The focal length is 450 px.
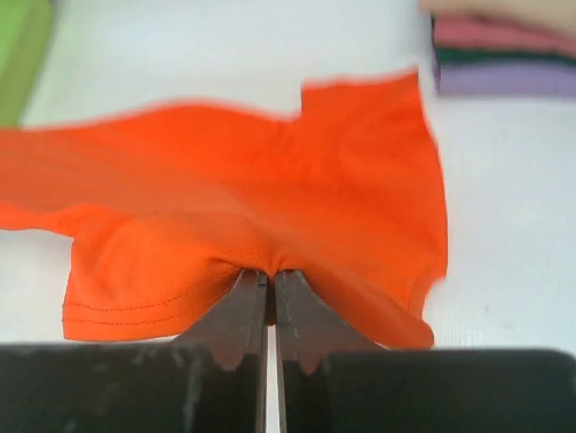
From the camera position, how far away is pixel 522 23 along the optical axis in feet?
1.495

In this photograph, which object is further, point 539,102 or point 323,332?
point 539,102

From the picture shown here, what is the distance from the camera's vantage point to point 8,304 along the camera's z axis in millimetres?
575

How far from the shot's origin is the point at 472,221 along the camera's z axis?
1.575 feet

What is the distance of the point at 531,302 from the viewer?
0.440 m

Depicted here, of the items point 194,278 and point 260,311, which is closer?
point 260,311

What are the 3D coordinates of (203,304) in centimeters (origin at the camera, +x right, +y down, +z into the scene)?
(-2.9, 3.0, 15.1)

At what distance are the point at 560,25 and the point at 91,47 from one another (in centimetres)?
65.9

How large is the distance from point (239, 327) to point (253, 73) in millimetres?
577

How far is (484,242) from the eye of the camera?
46.9 centimetres

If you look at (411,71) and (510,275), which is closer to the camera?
(510,275)

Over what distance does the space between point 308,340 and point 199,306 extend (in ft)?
0.268

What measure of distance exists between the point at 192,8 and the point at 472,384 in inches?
29.98

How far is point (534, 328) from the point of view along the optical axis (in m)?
0.432

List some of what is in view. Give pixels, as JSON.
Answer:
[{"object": "cloth", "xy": [252, 181]}]

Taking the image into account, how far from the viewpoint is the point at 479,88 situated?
515 millimetres

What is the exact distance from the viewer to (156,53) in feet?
2.217

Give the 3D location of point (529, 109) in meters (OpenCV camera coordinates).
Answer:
(0.274, -0.122, 0.510)
